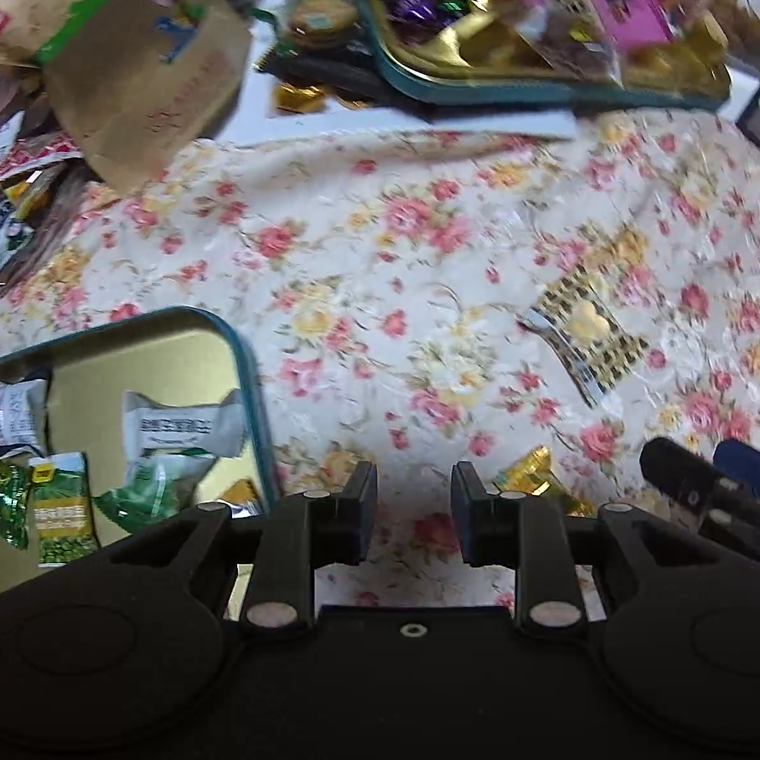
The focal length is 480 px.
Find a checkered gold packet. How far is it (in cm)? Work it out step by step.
Pixel: (570, 314)
Endpoints: (545, 289), (621, 378)
Apparent size = √((621 - 545)² + (378 - 289)²) = 117 px
True size ≈ 7.0 cm
Depth = focal length · true size / apparent size = 480 · 7.0 / 117 = 28.7 cm
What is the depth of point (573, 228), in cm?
29.0
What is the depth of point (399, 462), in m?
0.26
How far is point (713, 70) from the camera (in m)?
0.29
